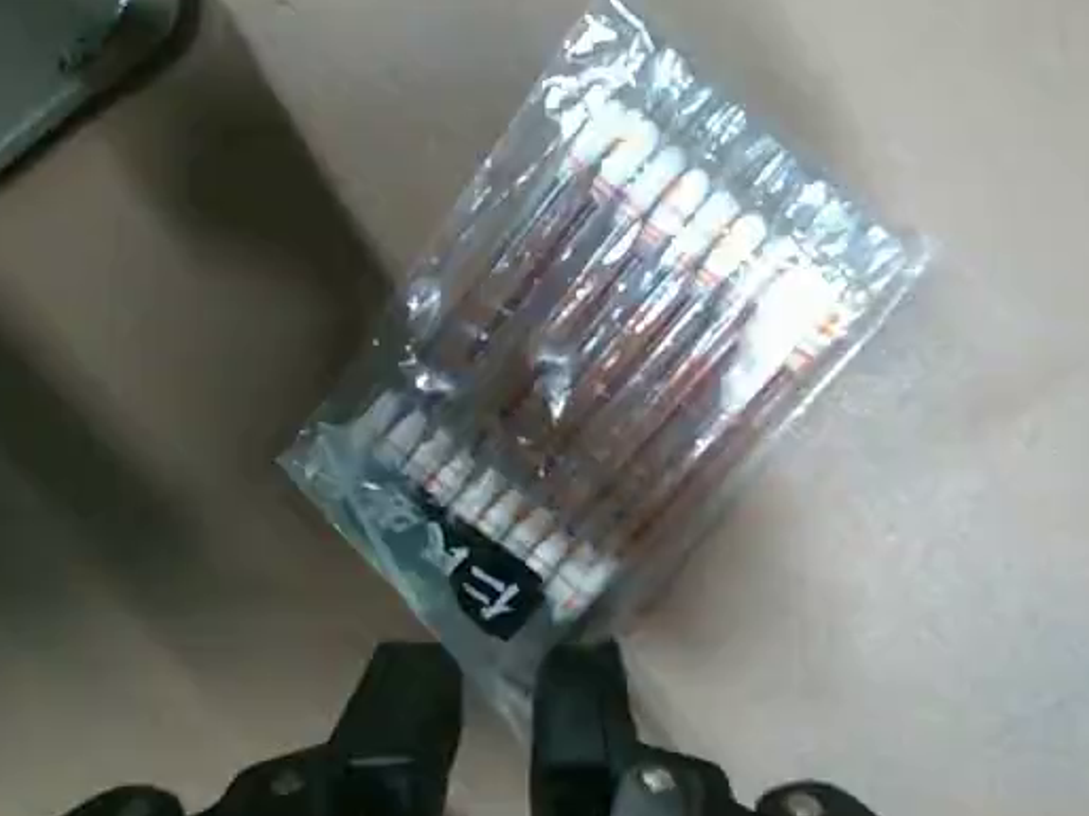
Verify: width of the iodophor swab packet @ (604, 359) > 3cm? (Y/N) Y
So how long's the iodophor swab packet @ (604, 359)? ~11.1cm
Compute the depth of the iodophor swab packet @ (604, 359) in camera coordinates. ~15.4cm
